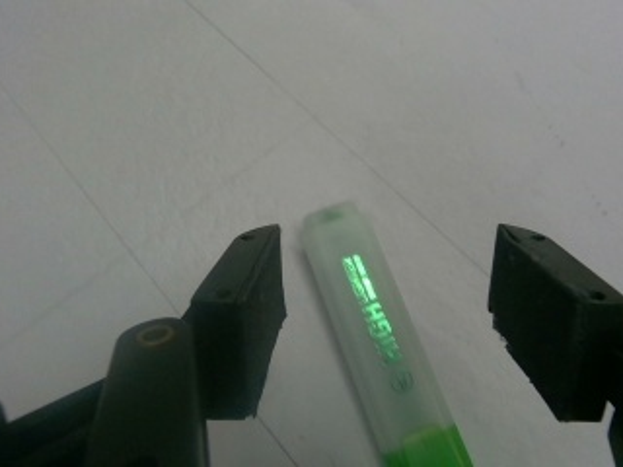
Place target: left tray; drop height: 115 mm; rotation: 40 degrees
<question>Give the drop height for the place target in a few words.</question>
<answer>115 mm</answer>
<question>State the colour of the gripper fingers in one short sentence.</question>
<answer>The gripper fingers are black.</answer>
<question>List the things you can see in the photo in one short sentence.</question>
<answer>A pen-like marker with shiny lettering lies on a pale surface between two gripper fingers.</answer>
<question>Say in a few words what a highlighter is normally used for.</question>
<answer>Marking important text</answer>
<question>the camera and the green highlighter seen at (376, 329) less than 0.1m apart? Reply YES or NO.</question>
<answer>NO.</answer>
